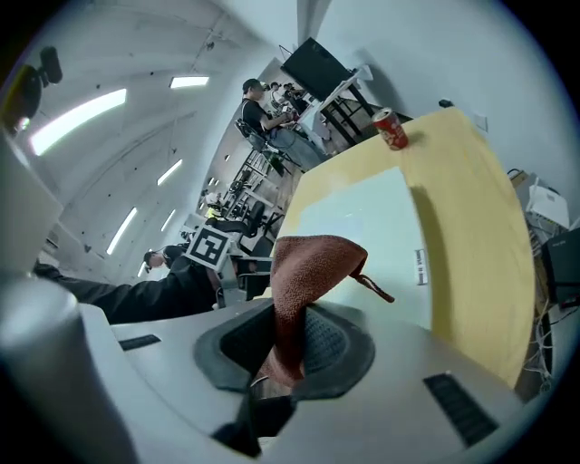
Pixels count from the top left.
Along the camera's viewing axis, point (x=391, y=232) is 14.8 cm out.
Along the camera's viewing axis, the rust-brown cloth seen at (x=310, y=268) is 9.8 cm out.
Looking through the camera, point (x=190, y=118) is about 307.0 cm away.
